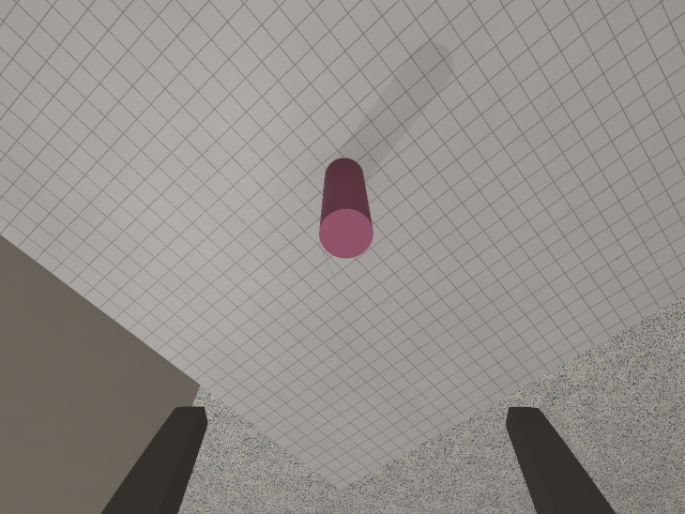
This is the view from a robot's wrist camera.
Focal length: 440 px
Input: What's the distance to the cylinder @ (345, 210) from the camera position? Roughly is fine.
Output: approximately 166 millimeters
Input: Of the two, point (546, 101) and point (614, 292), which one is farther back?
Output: point (614, 292)
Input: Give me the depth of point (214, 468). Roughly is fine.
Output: approximately 1563 millimeters
